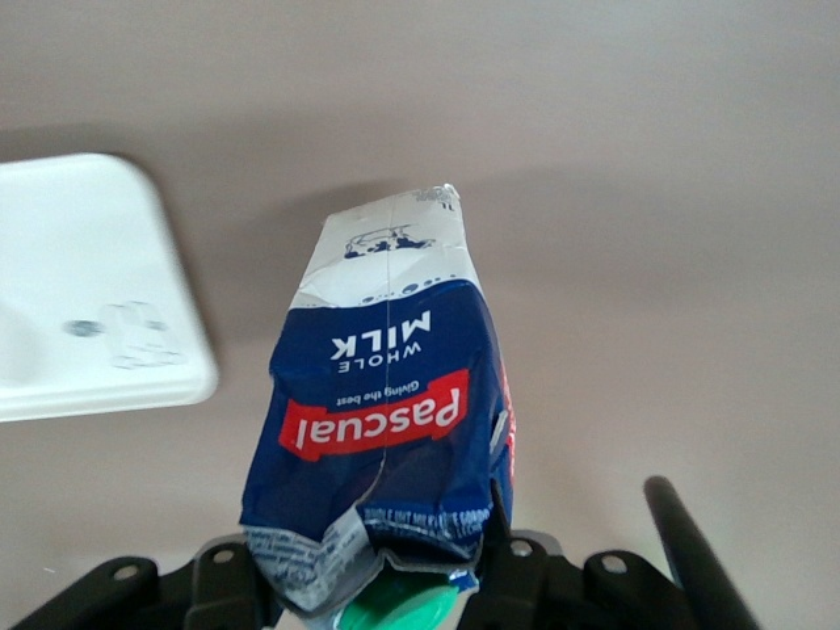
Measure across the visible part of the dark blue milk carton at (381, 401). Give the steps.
Physical size ≈ 6.9 cm
Edge pixels: (262, 431), (503, 371)
Apparent size = √((503 − 262)² + (431 − 371)²) = 248 px
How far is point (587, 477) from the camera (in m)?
0.510
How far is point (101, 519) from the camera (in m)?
0.539
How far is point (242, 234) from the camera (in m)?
0.395
